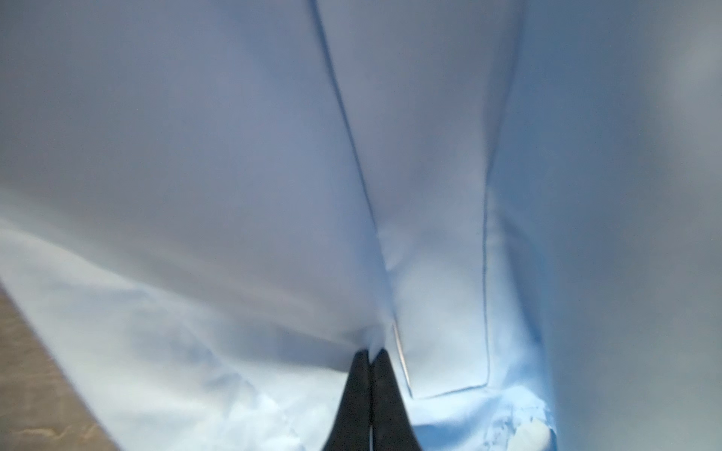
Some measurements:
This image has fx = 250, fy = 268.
What's the straight distance from the spot at (x=146, y=357) over to the spot at (x=113, y=307) in millimeters? Use a full sentence.
The segment joining the spot at (x=146, y=357) and the spot at (x=113, y=307) has a length of 20 mm.
What's the straight distance from the spot at (x=79, y=277) over to the spot at (x=162, y=398) in millimeters? Use a full sentence.
The segment joining the spot at (x=79, y=277) and the spot at (x=162, y=398) has a length of 48 mm.
What's the straight distance from the spot at (x=160, y=396) over to the spot at (x=136, y=380) in millimeters? Use a full sentence.
The segment joining the spot at (x=160, y=396) and the spot at (x=136, y=380) has a length of 10 mm.
How far from the camera would you say the spot at (x=79, y=277) is in millimeters? Use a full sentence.
The spot at (x=79, y=277) is at a depth of 78 mm.
Estimate the distance between the camera and the spot at (x=146, y=357). In millimeters, please. Use a full sentence.
The distance between the camera and the spot at (x=146, y=357) comes out to 88 mm.
What distance separates the spot at (x=113, y=307) from the camera in millimeters? Use a full sentence.
From where the picture was taken, the spot at (x=113, y=307) is about 82 mm away.
camera to the spot at (x=81, y=422) distance pls
In millimeters, please. Use a full sentence.
From the look of it, the spot at (x=81, y=422) is 88 mm from the camera.
